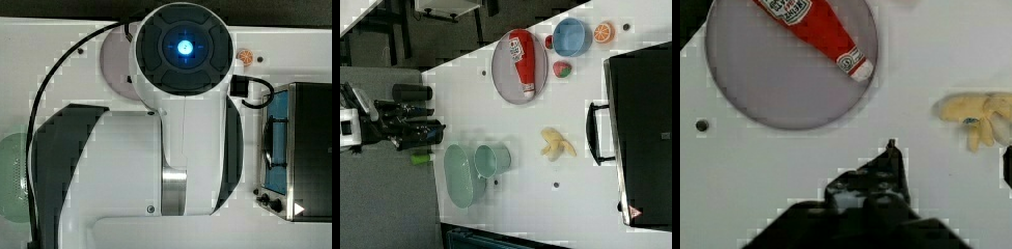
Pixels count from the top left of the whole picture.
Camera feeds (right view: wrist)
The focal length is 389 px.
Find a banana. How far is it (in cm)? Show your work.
Location: (983, 113)
Edge pixels: (982, 92), (982, 143)
Size in pixels = 143 - 92 = 51 px
Actual size ≈ 7.7 cm
Distance from the camera = focal length * actual size / size in pixels = 389 * 7.7 / 51 = 58.7 cm
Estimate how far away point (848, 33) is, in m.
0.589
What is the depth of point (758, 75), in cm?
58.2
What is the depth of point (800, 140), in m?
0.587
